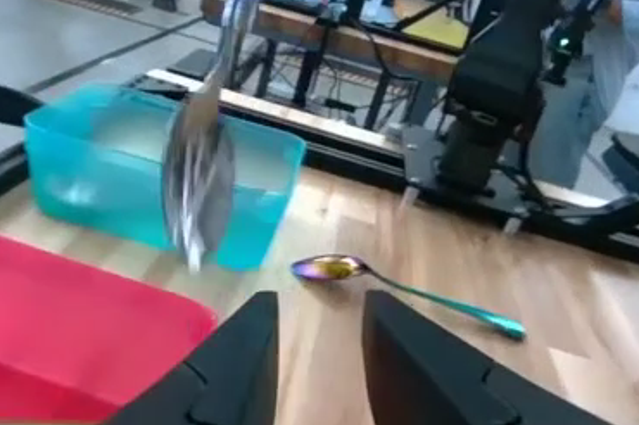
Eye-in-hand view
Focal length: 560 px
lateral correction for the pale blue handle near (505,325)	15.3 centimeters right
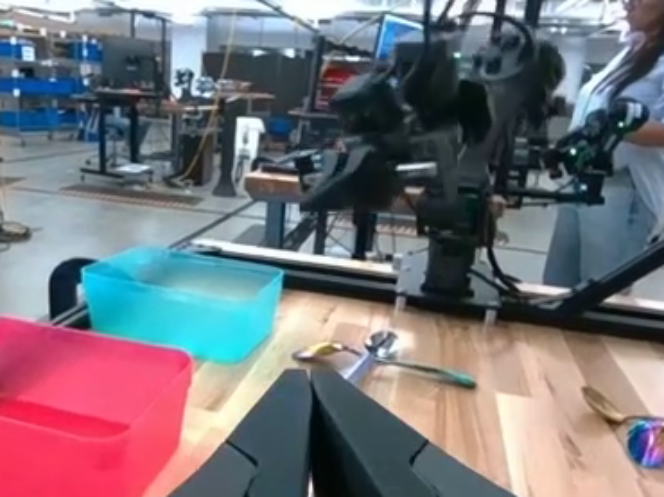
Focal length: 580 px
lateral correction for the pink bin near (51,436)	13.0 centimeters left
